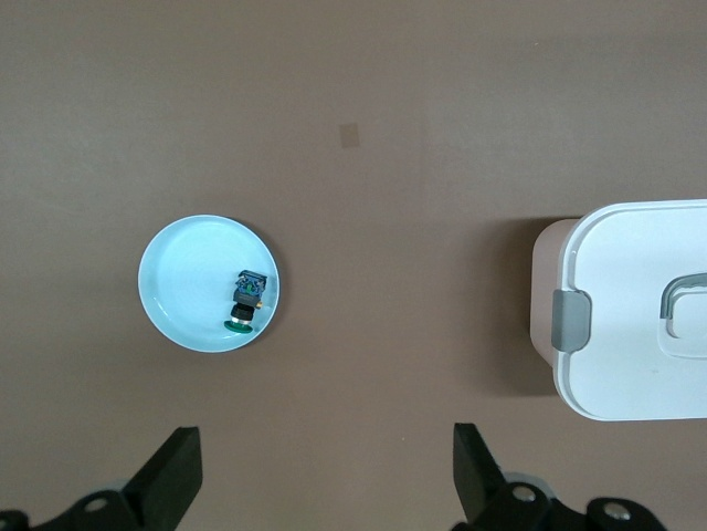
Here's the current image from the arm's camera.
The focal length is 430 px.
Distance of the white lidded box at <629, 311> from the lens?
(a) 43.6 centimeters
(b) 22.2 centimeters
a
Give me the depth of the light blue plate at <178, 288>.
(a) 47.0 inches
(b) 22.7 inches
b
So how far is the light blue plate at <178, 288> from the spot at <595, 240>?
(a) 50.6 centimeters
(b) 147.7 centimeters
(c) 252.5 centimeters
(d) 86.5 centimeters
a
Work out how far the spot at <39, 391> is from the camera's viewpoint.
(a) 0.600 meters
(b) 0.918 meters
a
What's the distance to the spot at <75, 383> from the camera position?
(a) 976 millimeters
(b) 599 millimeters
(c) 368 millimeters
b
